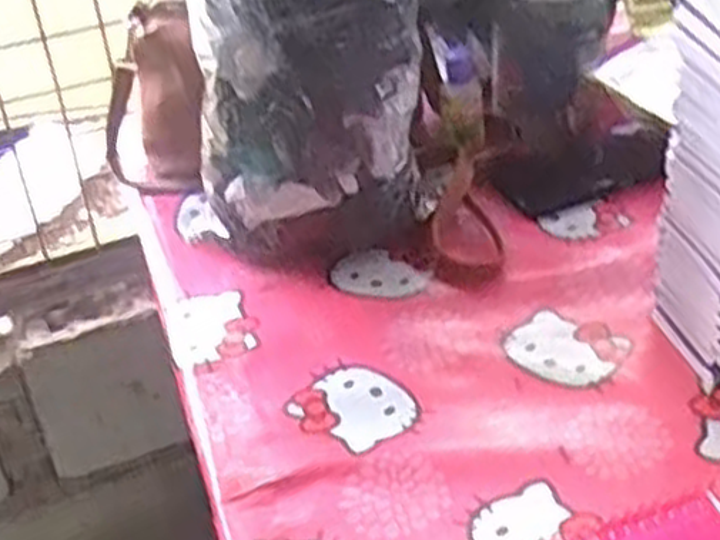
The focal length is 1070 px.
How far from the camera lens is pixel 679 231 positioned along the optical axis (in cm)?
71.4

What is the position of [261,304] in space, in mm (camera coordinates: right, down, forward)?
(-75, 26, 815)

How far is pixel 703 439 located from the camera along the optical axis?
2.264 feet

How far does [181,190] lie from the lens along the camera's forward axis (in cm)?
93.4

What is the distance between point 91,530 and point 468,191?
0.611 m

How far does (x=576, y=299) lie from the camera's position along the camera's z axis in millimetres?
805

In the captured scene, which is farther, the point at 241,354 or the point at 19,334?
the point at 19,334

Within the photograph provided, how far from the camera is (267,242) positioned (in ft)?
2.802

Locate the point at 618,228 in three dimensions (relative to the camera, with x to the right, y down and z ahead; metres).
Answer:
(0.208, -0.033, 0.866)

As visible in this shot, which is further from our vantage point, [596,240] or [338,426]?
[596,240]

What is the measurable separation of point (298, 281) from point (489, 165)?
0.208 metres

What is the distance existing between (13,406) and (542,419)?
62.2cm

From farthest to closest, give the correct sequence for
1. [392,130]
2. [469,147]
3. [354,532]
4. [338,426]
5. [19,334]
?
[19,334], [469,147], [392,130], [338,426], [354,532]

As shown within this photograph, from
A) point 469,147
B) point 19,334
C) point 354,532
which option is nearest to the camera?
point 354,532

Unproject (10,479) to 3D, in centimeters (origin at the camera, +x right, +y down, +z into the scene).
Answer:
(-37.5, 22.5, 116.1)

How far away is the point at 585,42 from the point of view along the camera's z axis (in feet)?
3.032

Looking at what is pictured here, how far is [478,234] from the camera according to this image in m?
0.886

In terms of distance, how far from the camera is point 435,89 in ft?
3.167

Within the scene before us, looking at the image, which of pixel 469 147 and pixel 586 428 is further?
pixel 469 147

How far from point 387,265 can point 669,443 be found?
25.8cm

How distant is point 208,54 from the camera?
2.629 feet

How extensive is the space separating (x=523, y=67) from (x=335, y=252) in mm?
279

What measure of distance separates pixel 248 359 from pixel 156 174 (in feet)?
0.803
